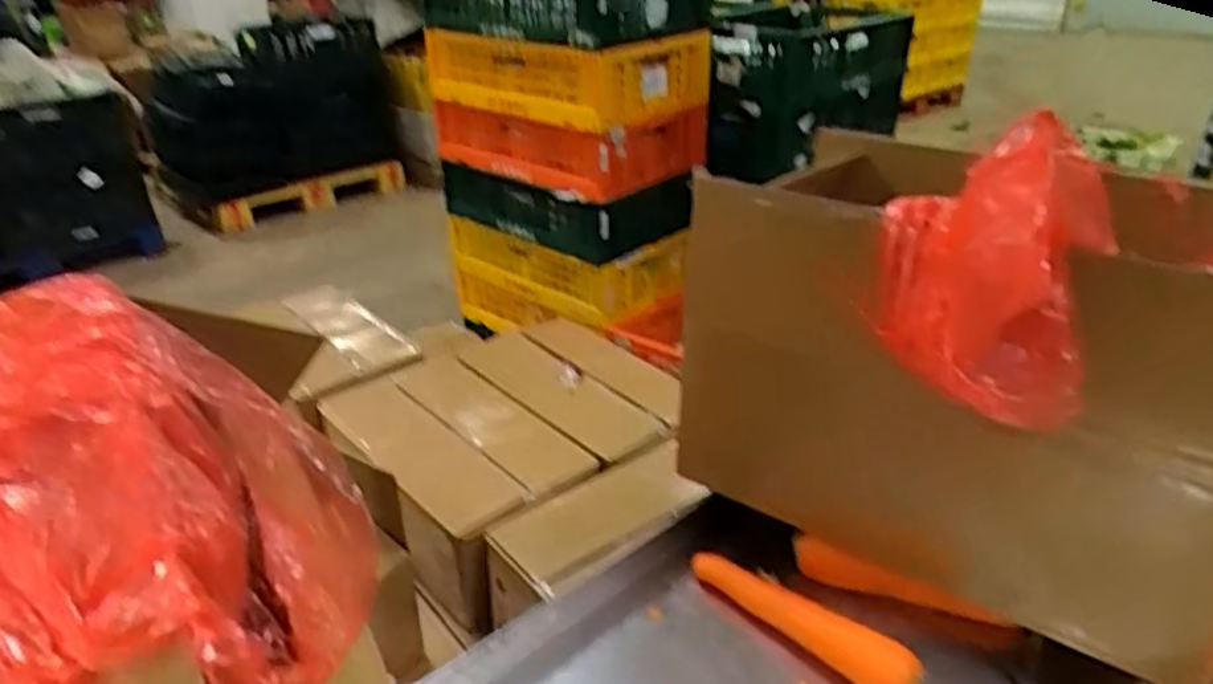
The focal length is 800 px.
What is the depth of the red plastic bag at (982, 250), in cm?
51.8
